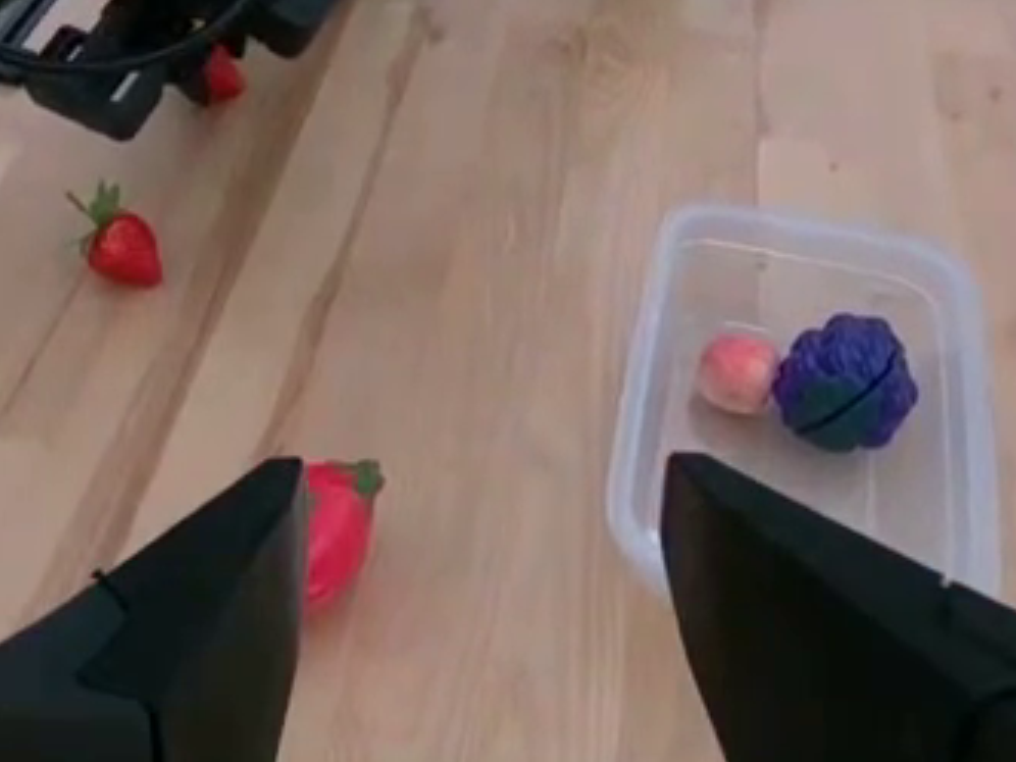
depth at the pink fruit at <732, 371>: 38.8 cm
true width of the pink fruit at <732, 371>: 2.9 cm
dist the purple fruit at <843, 377> to the pink fruit at <732, 371>: 4.1 cm
depth of the purple fruit at <843, 377>: 36.3 cm
